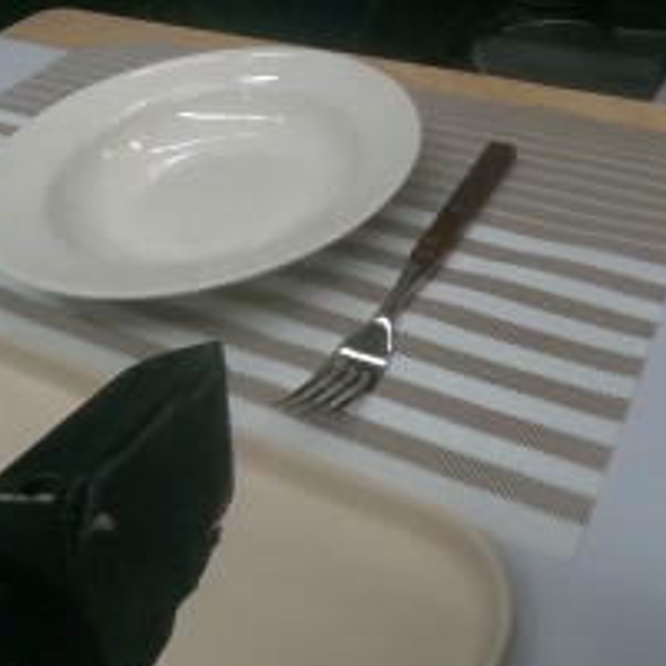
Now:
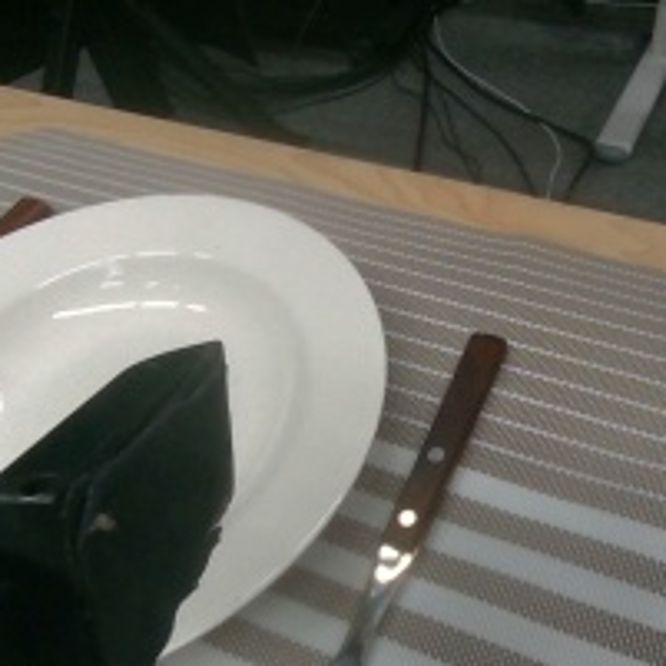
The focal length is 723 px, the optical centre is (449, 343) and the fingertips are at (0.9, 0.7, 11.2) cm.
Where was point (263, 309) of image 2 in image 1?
[331, 118]
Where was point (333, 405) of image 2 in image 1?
[374, 169]
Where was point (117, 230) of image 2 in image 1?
[223, 66]
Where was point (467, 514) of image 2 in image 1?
[475, 249]
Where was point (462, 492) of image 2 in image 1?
[472, 236]
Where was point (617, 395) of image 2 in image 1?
[598, 185]
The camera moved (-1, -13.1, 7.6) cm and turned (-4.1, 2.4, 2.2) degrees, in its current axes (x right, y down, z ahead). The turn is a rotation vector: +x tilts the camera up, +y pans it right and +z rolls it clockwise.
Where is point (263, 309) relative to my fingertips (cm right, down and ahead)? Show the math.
Match in image 1: (331, 118)
Lens distortion: small
Without the rotation = (331, 118) rotated by (4.1, -2.4, -2.2) degrees = (286, 63)
Parallax in y = 63 - 309 = -246 px
Pixels from centre = 63 - 343 = -280 px
Depth = (focal length * move down - pixels from centre * move ahead) / parallax = (723 * (-13.1) - (-280) * 7.6) / (-246) = (-9471.3 - (-2128)) / (-246) = -7343.3 / (-246) = 29.9 cm
Right of the camera = (x - centre x) * depth / focal length = (263 - 449) * 29.9 / 723 = -7.7 cm
Down from the camera = (y - centre y) * depth / focal length = (309 - 343) * 29.9 / 723 = -1.4 cm
Offset = (right, down, depth) - fingertips = (-7.7, -1.4, 29.9) - (0.9, 0.7, 11.2) = (-8.6, -2.1, 18.7) cm
If I closed now, would that point be between the fingertips? no
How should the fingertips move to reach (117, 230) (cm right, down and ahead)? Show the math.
Match in image 1: (223, 66)
Lens distortion: small
Without the rotation = (223, 66) rotated by (4.1, -2.4, -2.2) degrees = (170, 10)
Parallax in y = 10 - 230 = -220 px
Pixels from centre = 10 - 343 = -333 px
Depth = (focal length * move down - pixels from centre * move ahead) / parallax = (723 * (-13.1) - (-333) * 7.6) / (-220) = (-9471.3 - (-2530.8)) / (-220) = -6940.5 / (-220) = 31.5 cm
Right of the camera: about -14.6 cm
Down from the camera: about -5.0 cm
Offset = (right, down, depth) - fingertips = (-14.6, -5.0, 31.5) - (0.9, 0.7, 11.2) = (-15.5, -5.7, 20.3) cm
If I closed now, would that point be between the fingertips? no
